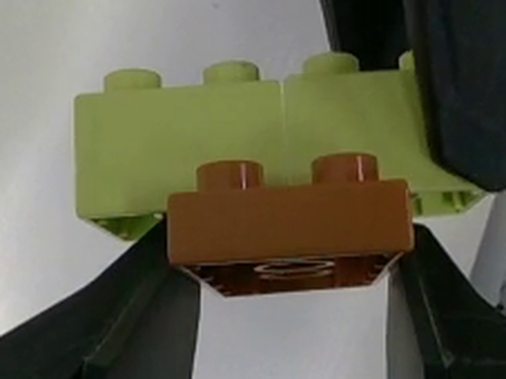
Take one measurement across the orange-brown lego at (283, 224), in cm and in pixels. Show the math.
Actual size ~ 3.2 cm
Opposite edges: (167, 232), (409, 217)
Apparent size = sqrt((409 - 167)**2 + (232 - 217)**2) = 242 px
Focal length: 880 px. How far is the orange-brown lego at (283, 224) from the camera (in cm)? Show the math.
Distance = focal length * actual size / apparent size = 880 * 3.2 / 242 = 11.6 cm
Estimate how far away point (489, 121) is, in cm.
12.5
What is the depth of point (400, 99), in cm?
13.4
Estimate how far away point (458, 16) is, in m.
0.119
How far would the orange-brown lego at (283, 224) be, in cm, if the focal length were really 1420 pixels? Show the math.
Distance = focal length * actual size / apparent size = 1420 * 3.2 / 242 = 18.8 cm
